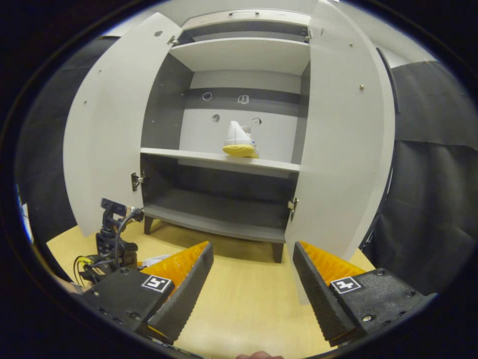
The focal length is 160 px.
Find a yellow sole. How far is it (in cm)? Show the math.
Location: (234, 150)
Endpoints: (223, 151), (254, 151)
Size in the image = 254 - 223 = 31 px
Physical size ≈ 6.5 cm
Depth = focal length × physical size / size in the image = 160 × 6.5 / 31 = 33.5 cm
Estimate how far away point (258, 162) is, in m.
0.36
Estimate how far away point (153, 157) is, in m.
0.47
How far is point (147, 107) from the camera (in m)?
0.37
